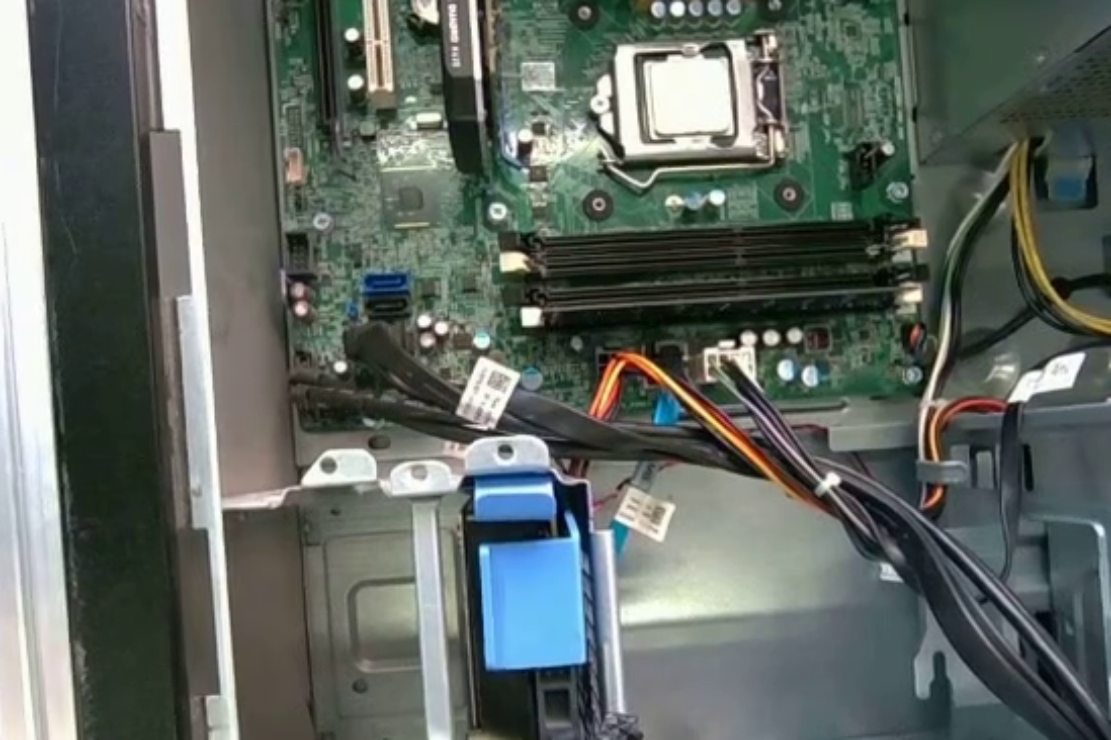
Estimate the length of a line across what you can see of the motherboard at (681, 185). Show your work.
True span ≈ 24.4 cm
Endpoints: (280, 185), (911, 185)
Span in the image = 911 − 280 = 631 px
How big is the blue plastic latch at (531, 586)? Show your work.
True span ≈ 2.6 cm
Endpoints: (529, 542), (536, 668)
Span in the image = √((536 − 529)² + (668 − 542)²) = 126 px
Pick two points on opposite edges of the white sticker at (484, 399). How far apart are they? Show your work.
True span ≈ 2.0 cm
Endpoints: (473, 423), (501, 364)
Span in the image = √((501 − 473)² + (423 − 364)²) = 65 px
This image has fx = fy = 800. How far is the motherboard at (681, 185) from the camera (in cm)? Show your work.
Distance from the camera = focal length × true span ÷ span in the image = 800 × 24.4 ÷ 631 = 30.9 cm
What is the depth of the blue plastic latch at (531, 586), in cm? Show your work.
Distance from the camera = focal length × true span ÷ span in the image = 800 × 2.6 ÷ 126 = 16.5 cm
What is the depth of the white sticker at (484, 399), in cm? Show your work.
Distance from the camera = focal length × true span ÷ span in the image = 800 × 2.0 ÷ 65 = 24.6 cm
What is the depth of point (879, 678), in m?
0.33
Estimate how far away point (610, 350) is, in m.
0.30
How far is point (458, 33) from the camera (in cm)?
23.5
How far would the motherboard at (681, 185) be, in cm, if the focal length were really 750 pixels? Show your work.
Distance from the camera = focal length × true span ÷ span in the image = 750 × 24.4 ÷ 631 = 29.0 cm
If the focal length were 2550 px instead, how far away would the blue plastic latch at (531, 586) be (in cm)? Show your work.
Distance from the camera = focal length × true span ÷ span in the image = 2550 × 2.6 ÷ 126 = 52.6 cm
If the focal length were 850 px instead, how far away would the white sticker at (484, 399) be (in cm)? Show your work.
Distance from the camera = focal length × true span ÷ span in the image = 850 × 2.0 ÷ 65 = 26.2 cm
